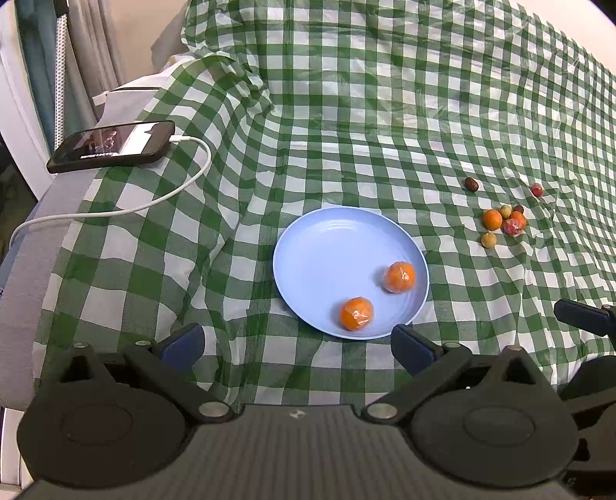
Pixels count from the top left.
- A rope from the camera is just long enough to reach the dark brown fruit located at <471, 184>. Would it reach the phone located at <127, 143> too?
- Yes.
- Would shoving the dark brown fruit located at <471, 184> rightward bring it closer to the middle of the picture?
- No.
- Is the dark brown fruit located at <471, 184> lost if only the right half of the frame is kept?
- No.
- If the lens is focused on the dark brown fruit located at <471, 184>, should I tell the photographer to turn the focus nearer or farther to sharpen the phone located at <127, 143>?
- Nearer.
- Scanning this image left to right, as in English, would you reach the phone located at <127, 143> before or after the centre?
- Before.
